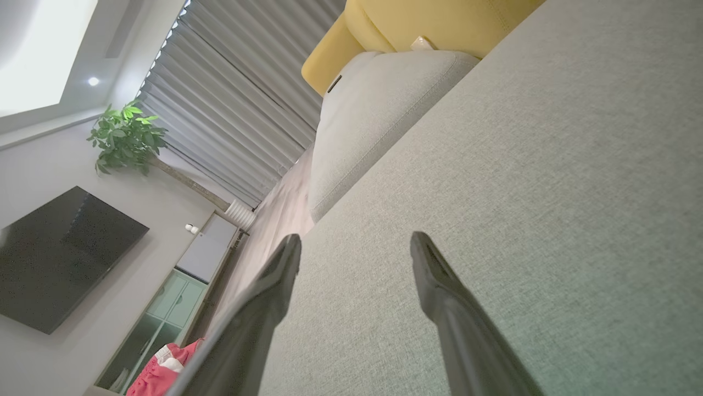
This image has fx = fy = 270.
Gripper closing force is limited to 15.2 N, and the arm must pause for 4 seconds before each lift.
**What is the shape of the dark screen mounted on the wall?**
A flat rectangle

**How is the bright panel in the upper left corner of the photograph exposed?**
The panel is overexposed and appears almost entirely white.

**whether point (509, 181) is farther from the viewer than point (262, 65)
Format: JSON**
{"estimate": false}

**distance camera the spot located at (162, 374)
Give it in feet. Format: JSON**
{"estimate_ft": 1.3}

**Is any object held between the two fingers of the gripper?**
No, the gripper's fingers are open with no object held between them.

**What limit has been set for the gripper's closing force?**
15.2 N

**Given the television located at (60, 258) and the plant located at (123, 138), return the one closer to the camera. Format: JSON**
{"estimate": "television"}

